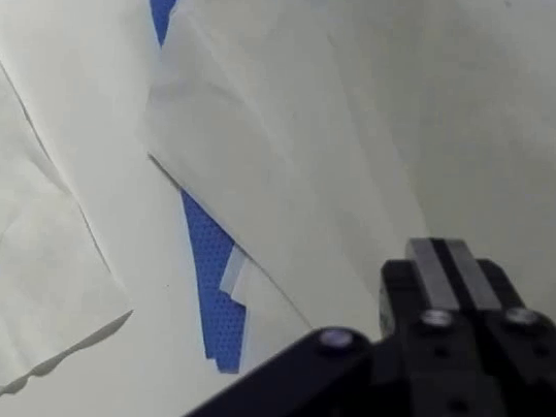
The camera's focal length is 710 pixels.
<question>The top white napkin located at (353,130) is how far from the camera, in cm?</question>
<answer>Estimated at 31.7 centimeters.</answer>
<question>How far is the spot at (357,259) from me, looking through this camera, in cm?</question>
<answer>Roughly 31.8 centimeters from the viewpoint.</answer>
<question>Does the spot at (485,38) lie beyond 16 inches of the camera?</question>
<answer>No</answer>
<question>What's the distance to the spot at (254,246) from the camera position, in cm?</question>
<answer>34.1 centimeters.</answer>
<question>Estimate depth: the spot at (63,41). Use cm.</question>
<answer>Roughly 38.6 centimeters.</answer>
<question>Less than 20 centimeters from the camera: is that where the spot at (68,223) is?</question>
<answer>No</answer>
